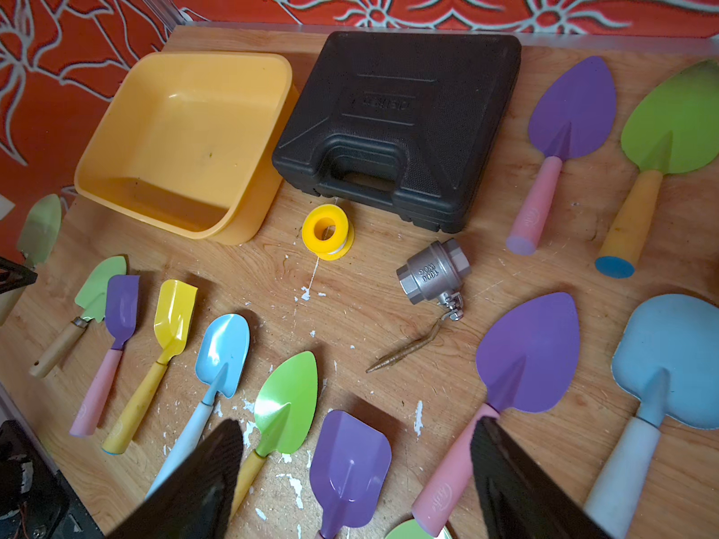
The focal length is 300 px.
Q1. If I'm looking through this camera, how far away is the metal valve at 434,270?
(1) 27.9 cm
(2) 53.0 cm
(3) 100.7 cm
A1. 1

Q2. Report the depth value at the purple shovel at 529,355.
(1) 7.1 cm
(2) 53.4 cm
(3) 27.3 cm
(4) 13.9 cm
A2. 3

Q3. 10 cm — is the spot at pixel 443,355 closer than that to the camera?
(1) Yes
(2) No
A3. 2

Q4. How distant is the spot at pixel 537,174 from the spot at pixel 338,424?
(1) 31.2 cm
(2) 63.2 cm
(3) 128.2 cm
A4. 1

